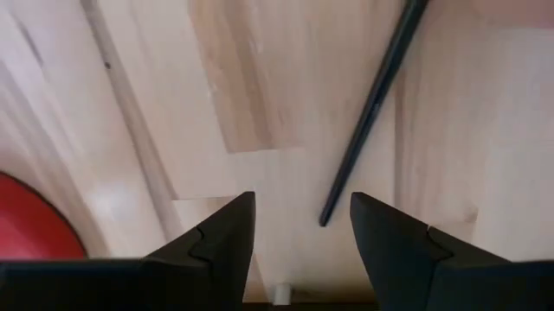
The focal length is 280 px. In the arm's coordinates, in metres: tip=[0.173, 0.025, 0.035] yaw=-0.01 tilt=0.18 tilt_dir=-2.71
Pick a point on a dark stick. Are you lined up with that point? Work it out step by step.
Dark stick: pixel (383, 81)
Spot straight below the gripper: (312, 156)
Error right in the image ≈ 0.032 m
Error up in the image ≈ 0.041 m
Image right, in the arm's axes = (cos(yaw), sin(yaw)) = (cos(-0.01), sin(-0.01)) = (1.000, -0.010)
Image up, in the arm's axes = (-sin(yaw), cos(yaw)) = (0.010, 1.000)
Move = error right × image right + error up × image up = 0.032 × (1.000, -0.010) + 0.041 × (0.010, 1.000) = (0.032, 0.041) m
New position = tip + move = (0.173, 0.025) + (0.032, 0.041) = (0.205, 0.066) m
Length of the move = √(0.032² + 0.041²) = 0.052 m
Lined up (within 0.02 m)? 0.052 ≥ 0.02, so no
